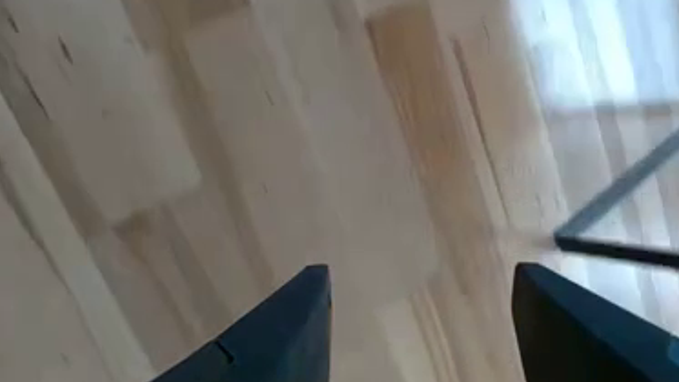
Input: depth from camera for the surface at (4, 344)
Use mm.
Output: 186
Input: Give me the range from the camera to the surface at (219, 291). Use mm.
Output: 221
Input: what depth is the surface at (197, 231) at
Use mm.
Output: 215
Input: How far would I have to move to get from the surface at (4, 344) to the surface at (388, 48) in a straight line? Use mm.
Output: 179
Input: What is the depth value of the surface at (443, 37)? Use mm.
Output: 271
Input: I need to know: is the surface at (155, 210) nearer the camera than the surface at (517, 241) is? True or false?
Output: true
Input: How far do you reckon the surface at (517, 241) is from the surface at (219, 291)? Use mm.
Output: 163
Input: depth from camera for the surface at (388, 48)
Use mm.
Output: 255
